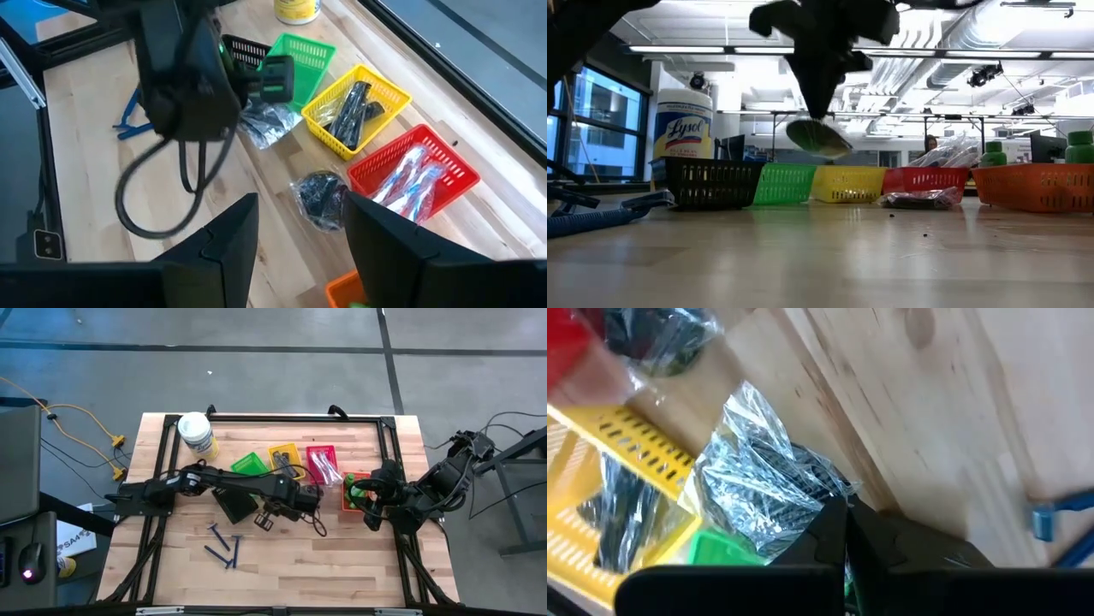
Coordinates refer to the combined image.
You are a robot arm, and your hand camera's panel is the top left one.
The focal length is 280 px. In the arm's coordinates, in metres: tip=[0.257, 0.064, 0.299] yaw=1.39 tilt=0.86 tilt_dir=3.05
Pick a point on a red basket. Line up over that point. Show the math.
Red basket: at (410, 175)
Going straight down, the gripper lands at: (308, 276)
Offset right in the image ≈ 0.150 m
Offset up in the image ≈ 0.126 m
Image right, in the arm's axes = (cos(yaw), sin(yaw)) = (cos(1.39), sin(1.39)) = (0.180, 0.984)
Image up, in the arm's axes = (-sin(yaw), cos(yaw)) = (-0.984, 0.180)
Move = offset right · image right + offset up · image up = 0.150 · (0.180, 0.984) + 0.126 · (-0.984, 0.180) = (-0.097, 0.170) m
Goal = tip + move = (0.257, 0.064) + (-0.097, 0.170) = (0.160, 0.234) m
Length of the move = √((-0.097)² + 0.170²) = 0.196 m
Lined up to begin with (within 0.02 m)? 0.196 ≥ 0.02, so no
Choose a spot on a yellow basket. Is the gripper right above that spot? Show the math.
Yellow basket: at (355, 106)
Going straight down, the gripper lands at: (308, 276)
Offset right in the image ≈ 0.093 m
Offset up in the image ≈ 0.266 m
Image right, in the arm's axes = (cos(yaw), sin(yaw)) = (cos(1.39), sin(1.39)) = (0.180, 0.984)
Image up, in the arm's axes = (-sin(yaw), cos(yaw)) = (-0.984, 0.180)
Move = offset right · image right + offset up · image up = 0.093 · (0.180, 0.984) + 0.266 · (-0.984, 0.180) = (-0.245, 0.139) m
Goal = tip + move = (0.257, 0.064) + (-0.245, 0.139) = (0.012, 0.203) m
Length of the move = √((-0.245)² + 0.139²) = 0.282 m
Lined up (within 0.02 m)? 0.282 ≥ 0.02, so no
